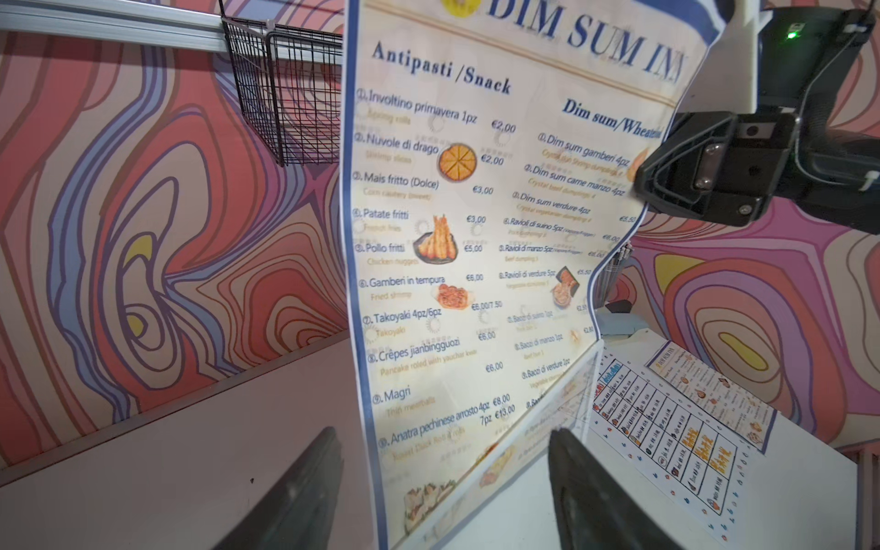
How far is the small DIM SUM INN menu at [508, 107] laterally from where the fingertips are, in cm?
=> 3.2 cm right or so.
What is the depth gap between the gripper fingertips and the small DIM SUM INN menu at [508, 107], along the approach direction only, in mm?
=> 99 mm or so.
